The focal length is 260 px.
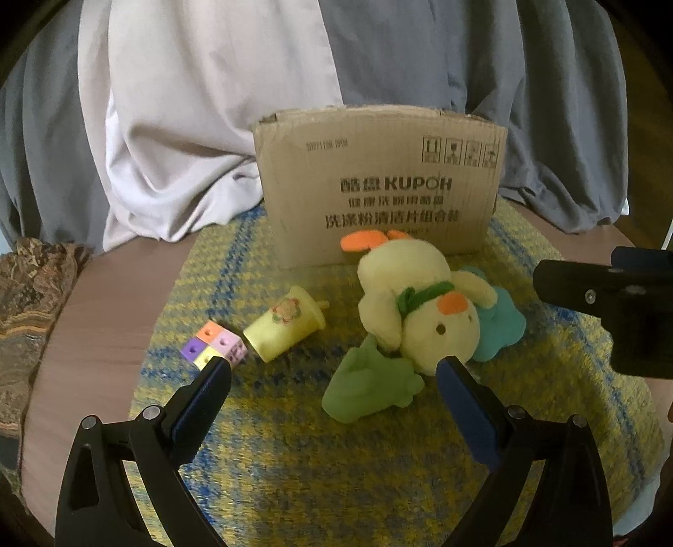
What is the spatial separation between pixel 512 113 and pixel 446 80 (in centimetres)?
16.8

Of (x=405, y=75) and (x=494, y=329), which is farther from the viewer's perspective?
(x=405, y=75)

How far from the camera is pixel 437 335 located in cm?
14.0

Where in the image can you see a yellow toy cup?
[286, 322]

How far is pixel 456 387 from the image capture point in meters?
0.088

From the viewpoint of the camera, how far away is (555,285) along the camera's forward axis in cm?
7.6

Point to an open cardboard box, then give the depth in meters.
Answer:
(379, 194), 0.213 meters

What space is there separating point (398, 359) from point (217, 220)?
0.339 m

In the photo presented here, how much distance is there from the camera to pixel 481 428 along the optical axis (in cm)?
6.5

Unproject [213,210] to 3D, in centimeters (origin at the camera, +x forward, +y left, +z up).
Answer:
(36.2, 18.8, 11.7)

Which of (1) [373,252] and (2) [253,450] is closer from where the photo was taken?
(2) [253,450]

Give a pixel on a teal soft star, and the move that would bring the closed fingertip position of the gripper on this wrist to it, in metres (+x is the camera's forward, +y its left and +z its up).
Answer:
[501,324], offset (0.040, -0.131, 0.005)

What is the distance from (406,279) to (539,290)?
91 millimetres

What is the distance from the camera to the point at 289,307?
0.186 m

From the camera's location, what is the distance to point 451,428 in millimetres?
140

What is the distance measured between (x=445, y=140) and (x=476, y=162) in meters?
0.039

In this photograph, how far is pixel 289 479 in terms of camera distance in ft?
0.409

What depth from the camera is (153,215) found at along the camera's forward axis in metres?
0.303

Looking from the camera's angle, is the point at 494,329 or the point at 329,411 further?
the point at 494,329

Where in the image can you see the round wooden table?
[93, 320]

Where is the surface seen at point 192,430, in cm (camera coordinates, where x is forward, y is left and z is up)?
(6.8, 4.7, -4.9)

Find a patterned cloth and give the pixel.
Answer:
(30, 303)

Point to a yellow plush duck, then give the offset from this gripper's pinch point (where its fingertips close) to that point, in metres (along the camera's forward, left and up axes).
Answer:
[421,303], offset (0.025, -0.055, 0.024)
